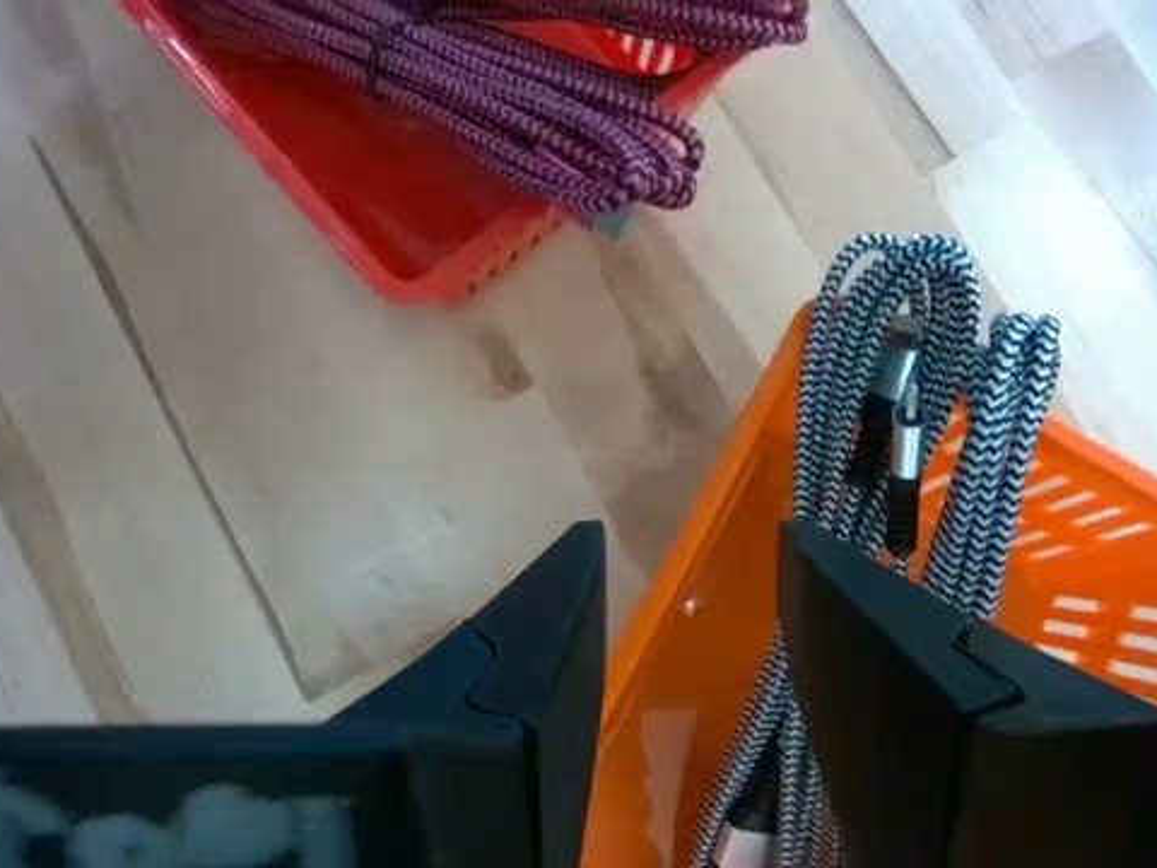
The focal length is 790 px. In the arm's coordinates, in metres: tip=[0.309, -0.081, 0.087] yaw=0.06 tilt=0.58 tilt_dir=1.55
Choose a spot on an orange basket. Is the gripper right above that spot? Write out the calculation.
Orange basket: pixel (1138, 575)
Spot straight below the gripper: (677, 574)
Gap right in the image ~ 0.109 m
Gap up in the image ~ 0.000 m
Image right, in the arm's axes = (cos(yaw), sin(yaw)) = (cos(0.06), sin(0.06)) = (0.998, 0.060)
Image up, in the arm's axes = (-sin(yaw), cos(yaw)) = (-0.060, 0.998)
Move = gap right * image right + gap up * image up = 0.109 * (0.998, 0.060) + 0.000 * (-0.060, 0.998) = (0.109, 0.007) m
Target = tip + move = (0.309, -0.081) + (0.109, 0.007) = (0.418, -0.074) m
Distance to move = sqrt(0.109**2 + 0.007**2) = 0.109 m
Lined up (within 0.02 m)? 0.109 >= 0.02, so no
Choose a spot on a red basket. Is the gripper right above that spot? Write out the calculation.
Red basket: pixel (423, 218)
Spot straight below the gripper: (677, 574)
Gap right in the image ~ -0.064 m
Gap up in the image ~ 0.096 m
Image right, in the arm's axes = (cos(yaw), sin(yaw)) = (cos(0.06), sin(0.06)) = (0.998, 0.060)
Image up, in the arm's axes = (-sin(yaw), cos(yaw)) = (-0.060, 0.998)
Move = gap right * image right + gap up * image up = -0.064 * (0.998, 0.060) + 0.096 * (-0.060, 0.998) = (-0.070, 0.092) m
Target = tip + move = (0.309, -0.081) + (-0.070, 0.092) = (0.239, 0.011) m
Distance to move = sqrt((-0.070)**2 + 0.092**2) = 0.116 m
Lined up (within 0.02 m)? 0.116 >= 0.02, so no
